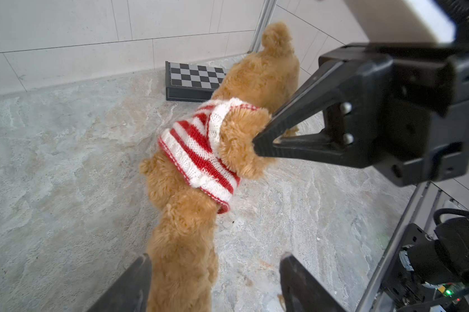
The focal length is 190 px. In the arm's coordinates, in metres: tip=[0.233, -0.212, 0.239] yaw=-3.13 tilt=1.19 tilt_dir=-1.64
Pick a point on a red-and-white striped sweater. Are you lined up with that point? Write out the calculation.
Red-and-white striped sweater: at (197, 148)
Where the gripper would land if lowered straight down: (196, 286)
Error right in the picture ≈ -0.011 m
Error up in the picture ≈ 0.084 m
Picture right, in the arm's axes = (cos(yaw), sin(yaw)) = (cos(-3.13), sin(-3.13)) = (-1.000, -0.012)
Picture up, in the arm's axes = (-sin(yaw), cos(yaw)) = (0.012, -1.000)
Move = error right × picture right + error up × picture up = -0.011 × (-1.000, -0.012) + 0.084 × (0.012, -1.000) = (0.012, -0.084) m
Goal = tip + move = (0.233, -0.212) + (0.012, -0.084) = (0.245, -0.296) m
Distance to move = √(0.012² + (-0.084)²) = 0.085 m
Lined up (within 0.02 m)? 0.085 ≥ 0.02, so no
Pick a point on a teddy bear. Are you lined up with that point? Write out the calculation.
Teddy bear: at (164, 180)
Where the gripper would land if lowered straight down: (196, 286)
Error right in the picture ≈ -0.036 m
Error up in the picture ≈ 0.072 m
Picture right, in the arm's axes = (cos(yaw), sin(yaw)) = (cos(-3.13), sin(-3.13)) = (-1.000, -0.012)
Picture up, in the arm's axes = (-sin(yaw), cos(yaw)) = (0.012, -1.000)
Move = error right × picture right + error up × picture up = -0.036 × (-1.000, -0.012) + 0.072 × (0.012, -1.000) = (0.037, -0.072) m
Goal = tip + move = (0.233, -0.212) + (0.037, -0.072) = (0.270, -0.284) m
Distance to move = √(0.037² + (-0.072)²) = 0.081 m
Lined up (within 0.02 m)? 0.081 ≥ 0.02, so no
